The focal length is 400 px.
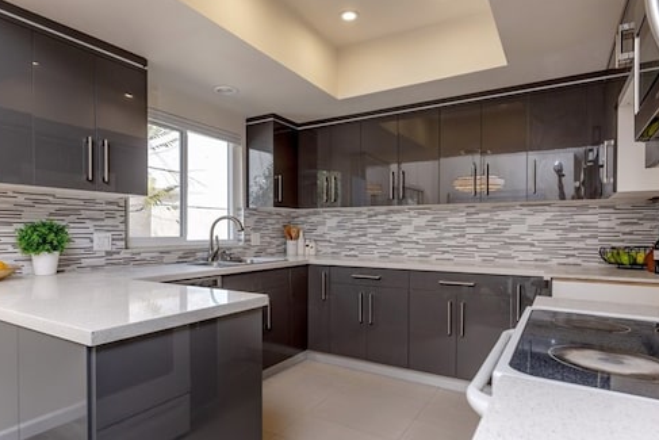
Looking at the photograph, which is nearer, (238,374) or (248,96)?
(238,374)

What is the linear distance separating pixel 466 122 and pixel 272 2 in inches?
66.2

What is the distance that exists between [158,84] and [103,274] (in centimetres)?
145

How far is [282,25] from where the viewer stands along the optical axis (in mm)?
2588

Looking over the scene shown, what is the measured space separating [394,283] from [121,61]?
2380mm

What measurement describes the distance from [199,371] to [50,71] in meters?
1.70

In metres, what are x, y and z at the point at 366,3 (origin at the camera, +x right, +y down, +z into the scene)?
(0.22, -1.37, 2.64)

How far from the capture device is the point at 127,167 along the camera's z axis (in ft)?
7.44

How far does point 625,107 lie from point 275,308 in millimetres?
2677

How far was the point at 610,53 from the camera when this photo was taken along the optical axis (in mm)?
2506

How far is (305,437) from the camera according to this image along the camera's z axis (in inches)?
86.2

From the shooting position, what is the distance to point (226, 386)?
4.36 feet

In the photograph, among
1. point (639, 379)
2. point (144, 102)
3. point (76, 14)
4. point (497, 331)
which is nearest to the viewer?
point (639, 379)

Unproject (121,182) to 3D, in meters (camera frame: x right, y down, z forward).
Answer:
(-1.19, -0.21, 2.23)

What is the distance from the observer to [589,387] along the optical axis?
2.20ft

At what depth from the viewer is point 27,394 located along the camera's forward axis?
111cm

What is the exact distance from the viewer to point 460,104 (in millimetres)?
3243

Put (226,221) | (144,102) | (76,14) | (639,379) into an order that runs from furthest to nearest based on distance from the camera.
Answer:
(226,221)
(144,102)
(76,14)
(639,379)

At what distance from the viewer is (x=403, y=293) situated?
3114mm

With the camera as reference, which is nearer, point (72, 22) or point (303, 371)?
point (72, 22)

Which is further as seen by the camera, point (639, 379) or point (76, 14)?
point (76, 14)

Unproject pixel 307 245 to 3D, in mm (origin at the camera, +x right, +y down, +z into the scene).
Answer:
(-228, 266, 4005)

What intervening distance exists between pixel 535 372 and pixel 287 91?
2.69 meters
